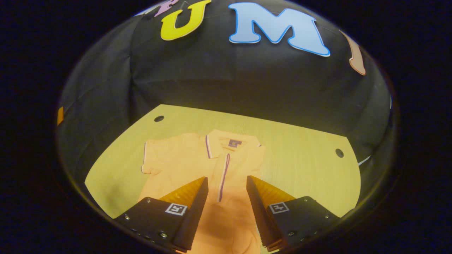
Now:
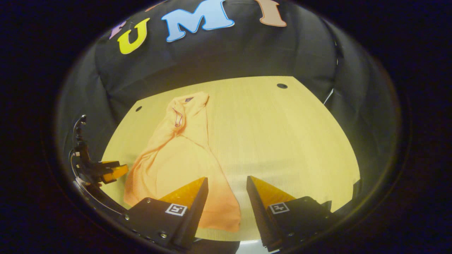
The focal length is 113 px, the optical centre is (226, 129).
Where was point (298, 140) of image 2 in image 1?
out of view
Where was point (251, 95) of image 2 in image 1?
[316, 164]
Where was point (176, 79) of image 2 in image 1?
[221, 99]
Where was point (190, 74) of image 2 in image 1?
[243, 100]
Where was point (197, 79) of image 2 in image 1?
[249, 110]
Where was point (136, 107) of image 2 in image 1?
[157, 114]
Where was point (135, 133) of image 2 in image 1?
[143, 164]
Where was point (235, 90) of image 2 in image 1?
[299, 149]
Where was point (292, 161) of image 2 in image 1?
out of view
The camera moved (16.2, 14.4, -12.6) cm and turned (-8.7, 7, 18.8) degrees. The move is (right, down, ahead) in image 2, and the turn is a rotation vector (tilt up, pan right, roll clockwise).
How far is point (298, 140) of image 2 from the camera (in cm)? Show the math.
In image 1: out of view, so can't triangulate
Estimated depth ≈ 24.2 cm
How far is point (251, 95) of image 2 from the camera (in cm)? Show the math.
In image 1: (316, 164)
Lens distortion: too large to triangulate
Estimated depth ≈ 42.0 cm
